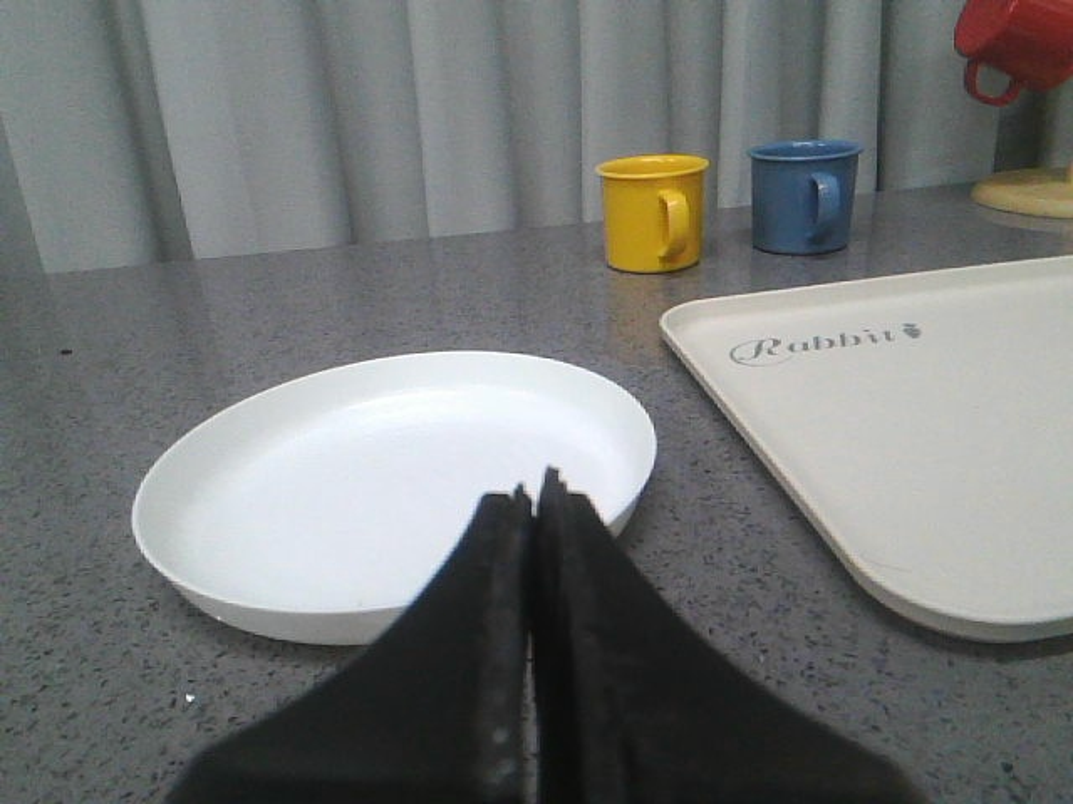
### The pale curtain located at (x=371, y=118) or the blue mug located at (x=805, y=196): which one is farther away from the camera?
pale curtain

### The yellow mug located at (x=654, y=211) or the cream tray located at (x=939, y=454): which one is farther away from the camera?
yellow mug

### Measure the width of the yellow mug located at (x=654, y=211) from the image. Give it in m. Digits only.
0.067

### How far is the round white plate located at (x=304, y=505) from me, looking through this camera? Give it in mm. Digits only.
313

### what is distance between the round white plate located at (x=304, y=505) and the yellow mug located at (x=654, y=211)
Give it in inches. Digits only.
12.8

